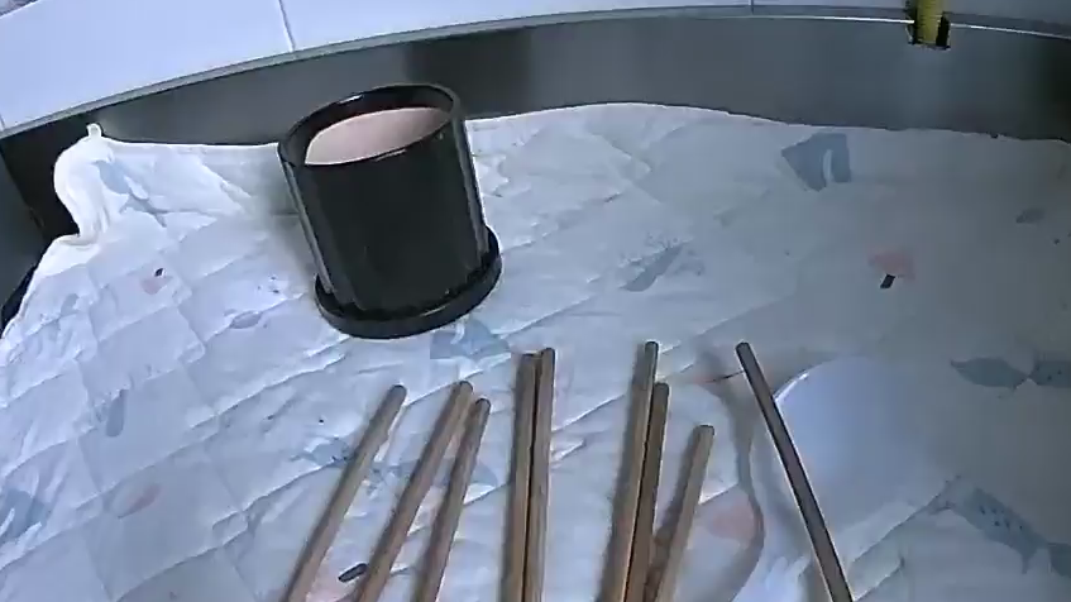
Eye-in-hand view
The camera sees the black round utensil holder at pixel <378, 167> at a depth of 0.362 meters.
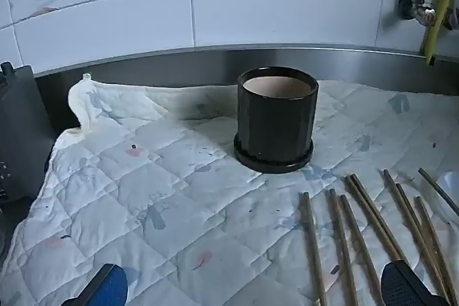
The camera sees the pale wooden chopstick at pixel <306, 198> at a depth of 0.372 meters.
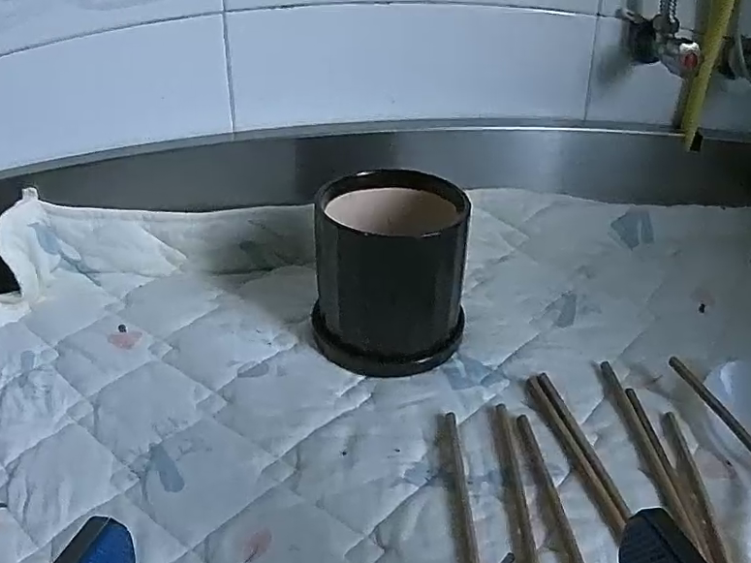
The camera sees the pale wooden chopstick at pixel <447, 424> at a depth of 0.380 meters.
